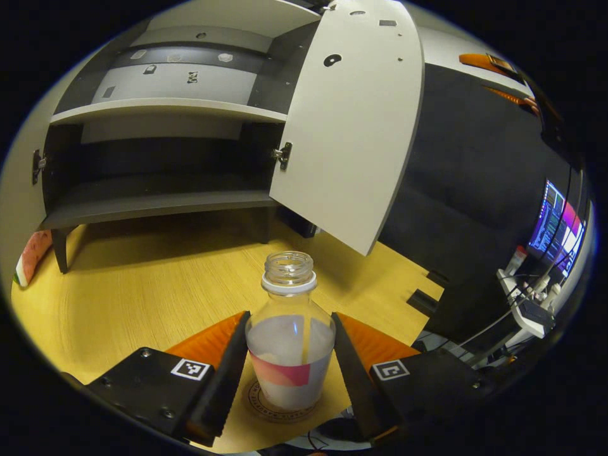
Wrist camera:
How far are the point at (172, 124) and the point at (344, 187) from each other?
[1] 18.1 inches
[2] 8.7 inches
1
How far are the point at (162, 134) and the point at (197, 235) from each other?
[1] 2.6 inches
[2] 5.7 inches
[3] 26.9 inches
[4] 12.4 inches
4
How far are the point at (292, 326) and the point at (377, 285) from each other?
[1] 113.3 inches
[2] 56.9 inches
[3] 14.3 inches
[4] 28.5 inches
3
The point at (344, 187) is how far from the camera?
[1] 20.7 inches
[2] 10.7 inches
2
